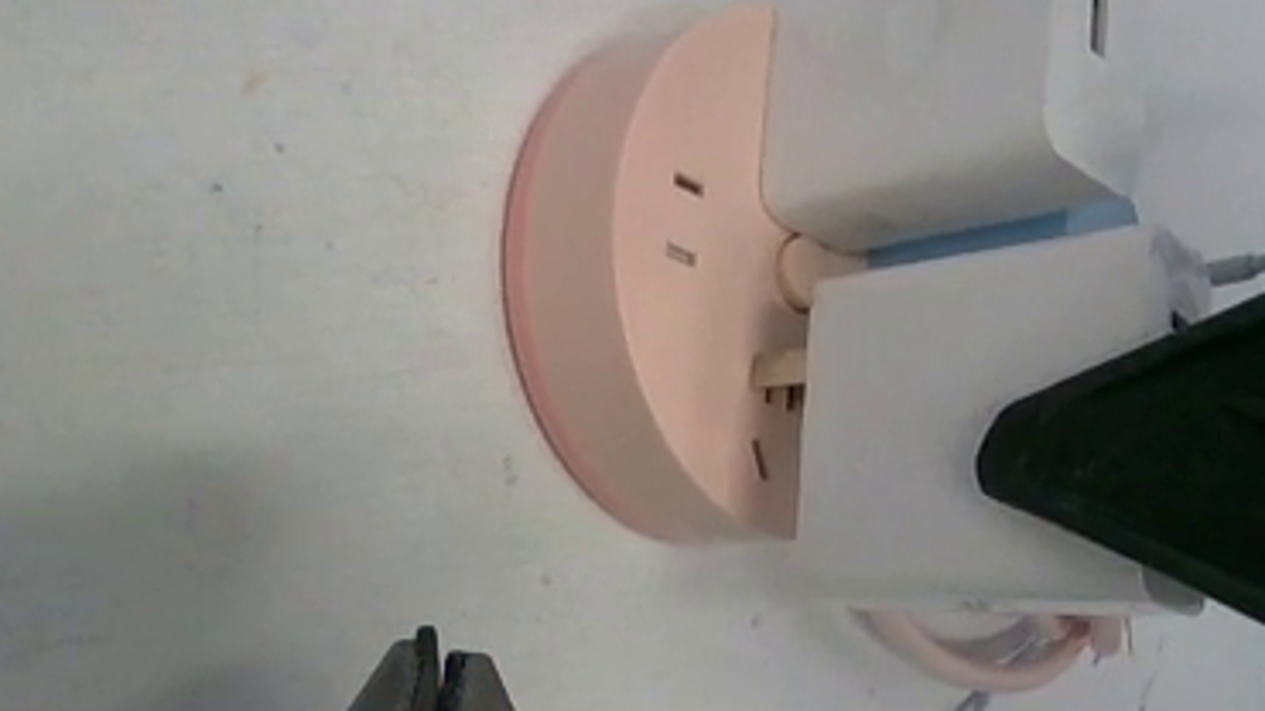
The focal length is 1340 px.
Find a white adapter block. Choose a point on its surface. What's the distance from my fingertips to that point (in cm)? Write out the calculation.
Where the fingertips would meet: at (447, 677), depth ~ 14.9 cm
White adapter block: at (959, 46), depth ~ 21.4 cm
Forward = object depth - fingertip depth = 21.4 - 14.9 = 6.5 cm
Right of the fingertips ~ 8.0 cm
Down from the fingertips ~ -9.4 cm
Straight-line distance = sqrt(forward**2 + right**2 + down**2) = sqrt(6.5**2 + 8.0**2 + (-9.4)**2) = 14.0 cm
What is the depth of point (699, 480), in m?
0.23
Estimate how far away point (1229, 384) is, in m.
0.17
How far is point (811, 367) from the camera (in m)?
0.23
